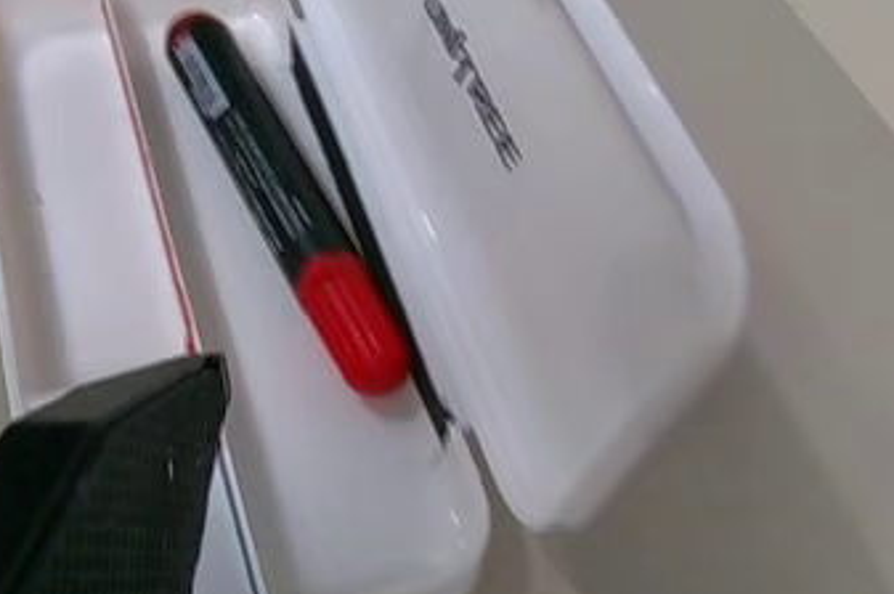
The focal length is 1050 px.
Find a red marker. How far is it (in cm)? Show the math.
Position in the image: (332, 282)
Opposite edges: (256, 220), (316, 186)
Span in pixels = sqrt((316 - 256)^2 + (220 - 186)^2) = 69 px
Real span: about 1.7 cm
Depth = focal length * real span / span in pixels = 1050 * 1.7 / 69 = 25.9 cm
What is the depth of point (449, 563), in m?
0.218
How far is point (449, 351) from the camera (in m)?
0.239
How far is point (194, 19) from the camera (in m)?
0.285
